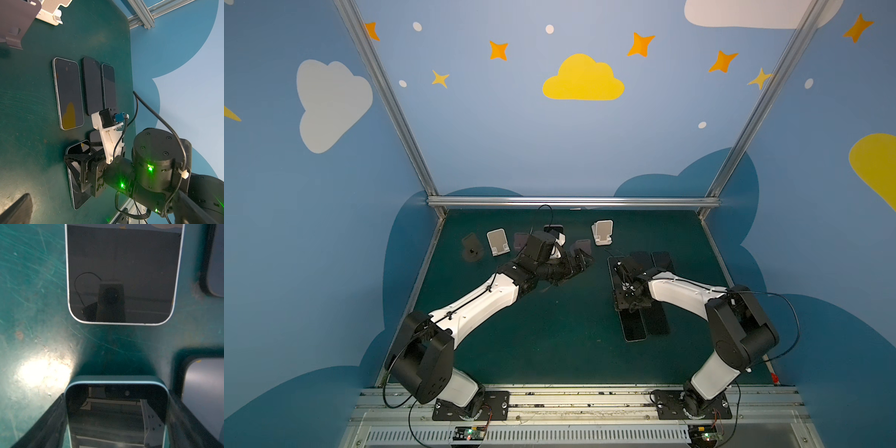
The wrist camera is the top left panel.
Lining up with the purple stand @ (3, 17) — what's the left/right and up/down move for the gripper (mm)? Use signs: + is left and up.
[117, 115]

Would the purple stand @ (3, 17) remain out ahead of the end effector after it moves 60 mm forward?
Yes.

